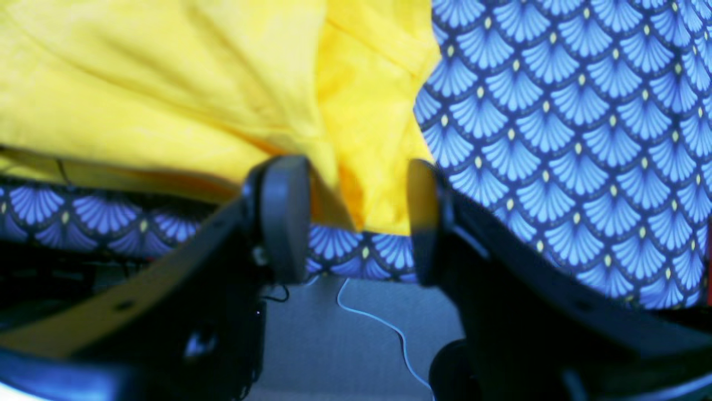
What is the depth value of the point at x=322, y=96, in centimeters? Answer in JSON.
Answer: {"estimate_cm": 16.2}
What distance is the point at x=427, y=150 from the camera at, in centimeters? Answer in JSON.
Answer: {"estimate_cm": 17.0}
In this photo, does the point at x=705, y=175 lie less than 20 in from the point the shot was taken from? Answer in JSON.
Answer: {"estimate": true}
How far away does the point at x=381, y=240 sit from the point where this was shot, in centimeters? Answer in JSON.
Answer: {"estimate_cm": 16.8}
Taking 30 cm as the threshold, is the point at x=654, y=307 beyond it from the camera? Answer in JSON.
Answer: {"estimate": false}
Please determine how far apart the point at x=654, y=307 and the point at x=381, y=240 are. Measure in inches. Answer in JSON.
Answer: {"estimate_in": 6.6}
